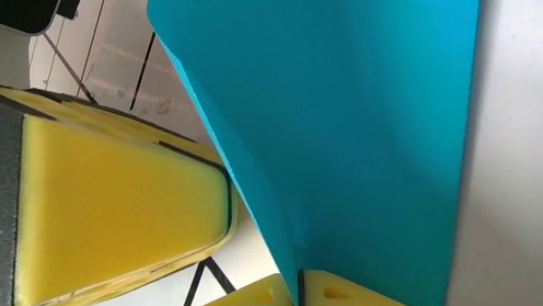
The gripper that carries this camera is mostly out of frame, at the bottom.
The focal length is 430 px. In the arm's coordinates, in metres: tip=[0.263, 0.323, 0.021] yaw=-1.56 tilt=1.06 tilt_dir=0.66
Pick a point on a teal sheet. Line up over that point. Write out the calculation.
Teal sheet: pixel (311, 14)
Spot straight below the gripper: (336, 294)
Offset right in the picture: about 0.005 m, after correcting for the viewing angle (in raw pixels, the point is left of the landing spot)
Offset up in the picture: about 0.068 m
Picture right, in the arm's axes = (cos(yaw), sin(yaw)) = (cos(-1.56), sin(-1.56)) = (0.011, -1.000)
Picture up, in the arm's axes = (-sin(yaw), cos(yaw)) = (1.000, 0.011)
Move = offset right * picture right + offset up * picture up = 0.005 * (0.011, -1.000) + 0.068 * (1.000, 0.011) = (0.068, -0.004) m
Goal = tip + move = (0.263, 0.323) + (0.068, -0.004) = (0.331, 0.319) m
Length of the move = sqrt(0.068^2 + (-0.004)^2) = 0.068 m
Lined up before the move (within 0.02 m)? 0.068 >= 0.02, so no
